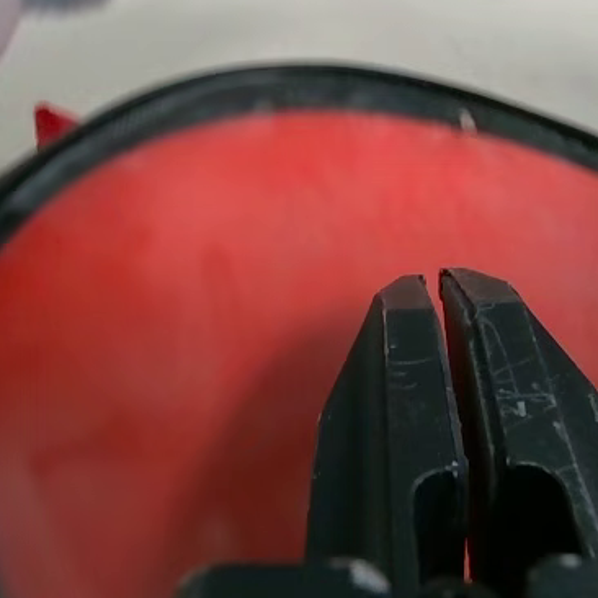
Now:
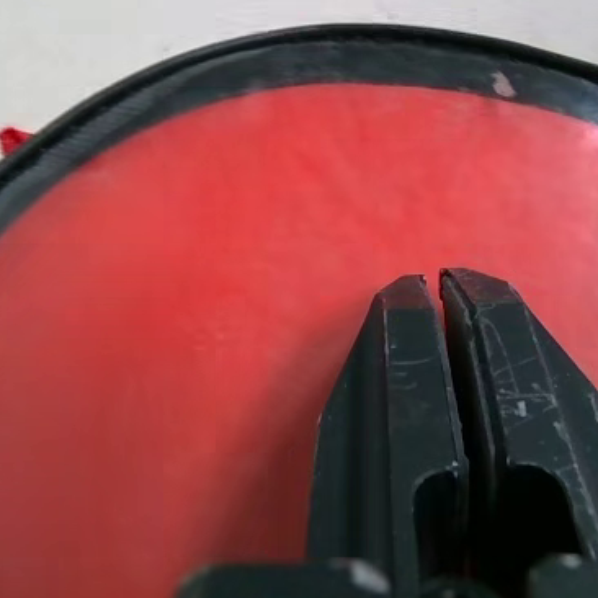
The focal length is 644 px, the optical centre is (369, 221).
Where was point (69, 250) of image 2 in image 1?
[186, 205]
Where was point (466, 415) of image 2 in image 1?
on the gripper
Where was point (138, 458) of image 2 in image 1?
[225, 363]
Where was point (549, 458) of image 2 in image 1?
on the gripper
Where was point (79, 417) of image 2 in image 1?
[183, 328]
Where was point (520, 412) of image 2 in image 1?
on the gripper
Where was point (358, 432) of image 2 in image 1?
on the gripper
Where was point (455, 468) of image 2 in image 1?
on the gripper
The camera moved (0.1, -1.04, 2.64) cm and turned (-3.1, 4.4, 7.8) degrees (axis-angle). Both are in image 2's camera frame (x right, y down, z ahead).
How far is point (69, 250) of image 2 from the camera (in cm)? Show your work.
Same point in image 1: (186, 205)
Lens distortion: small
Without the rotation = (186, 205) rotated by (3.1, -4.4, -7.8) degrees = (128, 198)
Parallax in x = 128 - 69 = 59 px
Pixels from centre = 128 - 369 = -241 px
Depth = (focal length × move right - pixels from centre × move ahead) / parallax = (644 × 0.1 - (-241) × 2.64) / 59 = (64.4 - (-636.24)) / 59 = 700.64 / 59 = 11.9 cm
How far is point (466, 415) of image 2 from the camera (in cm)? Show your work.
Same point in image 1: it moves with the camera, so can't triangulate
Depth by eye ≈ 7.1 cm
